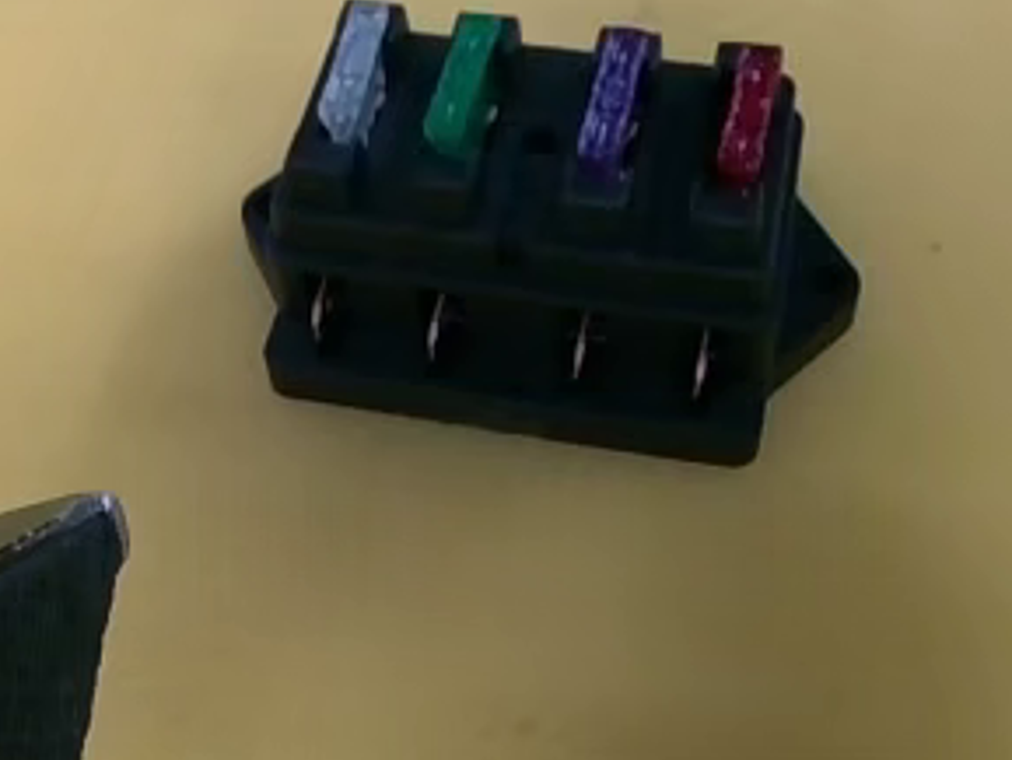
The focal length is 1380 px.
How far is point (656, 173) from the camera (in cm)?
15.7
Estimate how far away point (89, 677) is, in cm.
9.9
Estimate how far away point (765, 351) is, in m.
0.160
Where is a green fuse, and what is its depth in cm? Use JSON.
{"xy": [460, 110], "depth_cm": 15.6}
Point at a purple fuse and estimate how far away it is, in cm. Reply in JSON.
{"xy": [625, 50], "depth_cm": 15.6}
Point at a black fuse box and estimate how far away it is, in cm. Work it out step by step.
Position in the image: (562, 243)
Edge pixels: (528, 431), (578, 49)
Apparent size = sqrt((578 - 528)^2 + (431 - 49)^2) = 385 px
Actual size ≈ 4.7 cm
Distance from the camera = focal length * actual size / apparent size = 1380 * 4.7 / 385 = 16.8 cm
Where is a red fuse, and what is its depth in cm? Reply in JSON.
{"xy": [740, 152], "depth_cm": 14.9}
